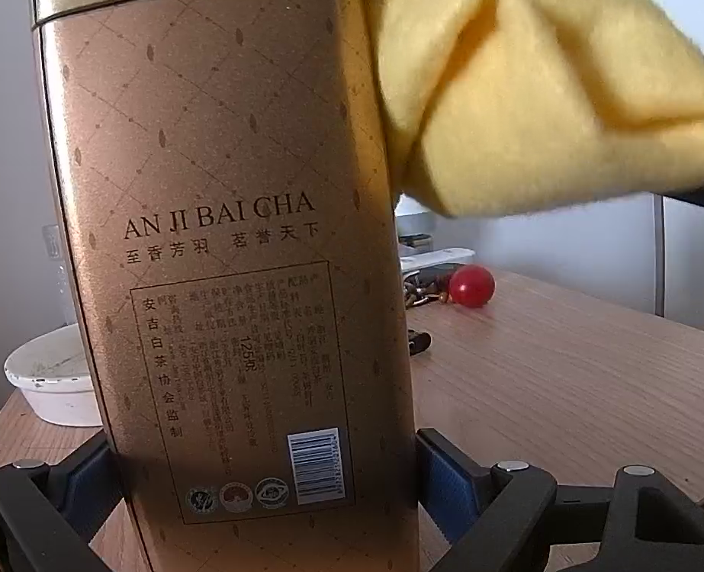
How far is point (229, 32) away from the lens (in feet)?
0.299

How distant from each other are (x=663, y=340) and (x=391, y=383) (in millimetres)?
230

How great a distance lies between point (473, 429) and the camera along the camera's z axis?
24.3 centimetres

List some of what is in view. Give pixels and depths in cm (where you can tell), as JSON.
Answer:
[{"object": "yellow cloth", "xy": [535, 86]}, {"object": "bedside table", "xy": [619, 368], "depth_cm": 26.2}, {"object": "tea tin", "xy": [229, 216], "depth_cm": 9.8}]

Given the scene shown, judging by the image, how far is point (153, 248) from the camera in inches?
3.83

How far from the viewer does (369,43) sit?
0.099 m

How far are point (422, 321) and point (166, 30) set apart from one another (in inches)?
12.48

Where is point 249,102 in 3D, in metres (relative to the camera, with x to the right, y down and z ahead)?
(-0.018, -0.033, 0.094)

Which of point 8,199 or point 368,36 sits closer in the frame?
point 368,36

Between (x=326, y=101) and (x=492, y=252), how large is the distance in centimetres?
52.3

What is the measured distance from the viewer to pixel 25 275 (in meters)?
0.435

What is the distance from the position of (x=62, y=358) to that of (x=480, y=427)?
246mm

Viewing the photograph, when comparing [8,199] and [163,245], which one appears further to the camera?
[8,199]

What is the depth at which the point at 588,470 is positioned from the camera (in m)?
0.192

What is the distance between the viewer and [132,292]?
3.87 inches

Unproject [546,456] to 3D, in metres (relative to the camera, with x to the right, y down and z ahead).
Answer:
(0.080, 0.068, 0.211)

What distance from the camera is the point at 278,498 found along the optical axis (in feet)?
0.365

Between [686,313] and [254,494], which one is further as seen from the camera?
[686,313]
